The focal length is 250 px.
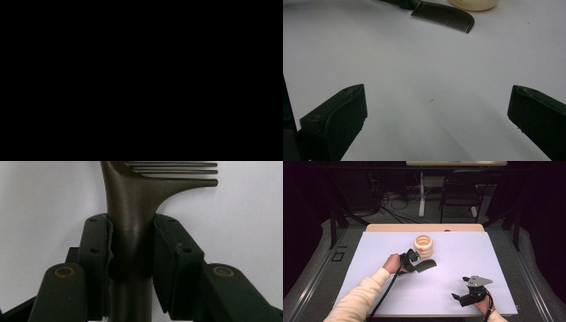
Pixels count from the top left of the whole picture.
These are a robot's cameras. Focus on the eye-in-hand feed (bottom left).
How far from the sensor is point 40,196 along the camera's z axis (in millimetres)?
104

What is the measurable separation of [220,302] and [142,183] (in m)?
0.05

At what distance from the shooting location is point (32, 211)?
10.5cm

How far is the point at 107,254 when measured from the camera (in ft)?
0.27

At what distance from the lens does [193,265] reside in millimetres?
77

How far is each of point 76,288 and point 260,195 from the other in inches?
3.42

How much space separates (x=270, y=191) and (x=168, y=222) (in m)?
0.05

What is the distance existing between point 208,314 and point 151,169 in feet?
0.17

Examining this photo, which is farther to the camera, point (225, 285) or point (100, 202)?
point (100, 202)

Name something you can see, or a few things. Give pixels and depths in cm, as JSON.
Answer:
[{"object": "handle", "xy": [131, 229], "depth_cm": 9.0}]

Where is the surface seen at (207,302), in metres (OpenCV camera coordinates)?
(0.018, 0.017, 0.072)

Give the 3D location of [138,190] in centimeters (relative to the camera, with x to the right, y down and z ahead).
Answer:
(-0.1, -1.8, 8.8)

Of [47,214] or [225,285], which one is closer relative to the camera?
[225,285]

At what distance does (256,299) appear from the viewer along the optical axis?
0.217 feet

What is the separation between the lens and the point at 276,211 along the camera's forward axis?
0.363ft

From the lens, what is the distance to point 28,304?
69mm

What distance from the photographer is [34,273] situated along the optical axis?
0.360 feet
